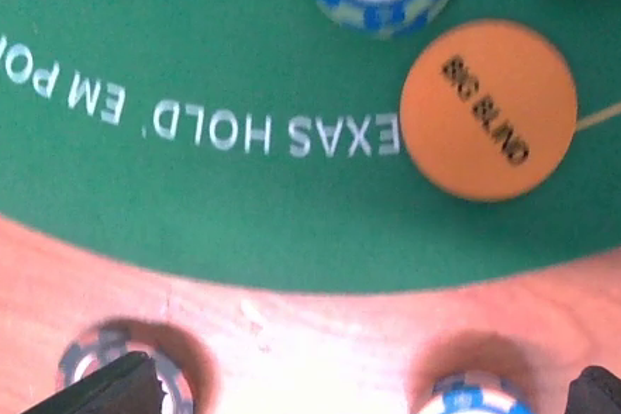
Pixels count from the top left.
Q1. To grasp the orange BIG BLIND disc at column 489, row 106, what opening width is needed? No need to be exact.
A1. 5 cm or so.

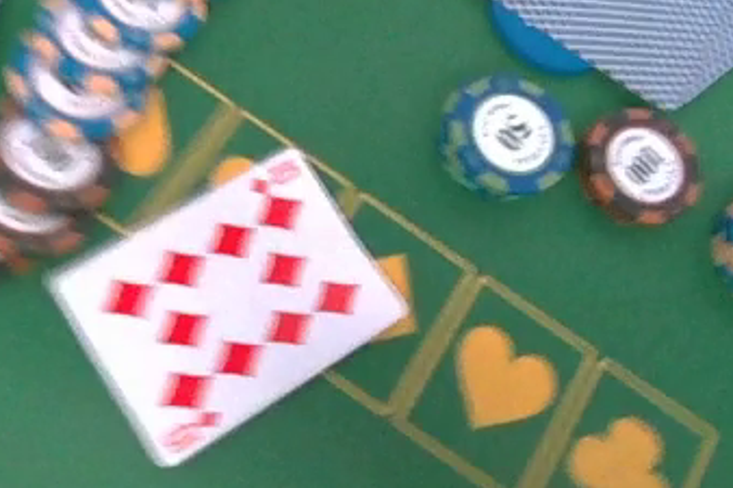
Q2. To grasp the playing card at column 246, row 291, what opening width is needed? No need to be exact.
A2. 9 cm or so.

